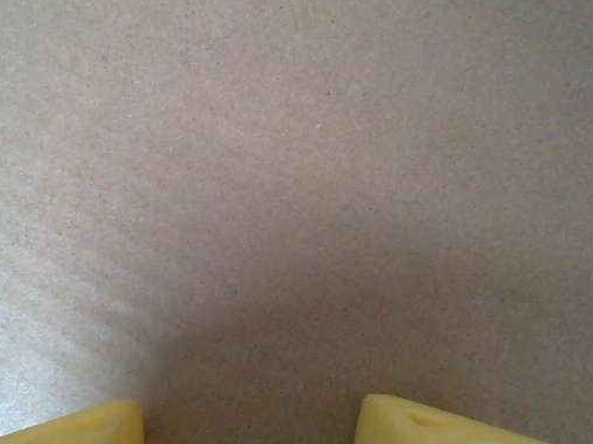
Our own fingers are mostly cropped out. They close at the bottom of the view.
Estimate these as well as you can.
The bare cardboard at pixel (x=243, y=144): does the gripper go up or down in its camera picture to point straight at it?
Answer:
Up.
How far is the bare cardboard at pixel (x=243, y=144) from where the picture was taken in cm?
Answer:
10.4 cm.
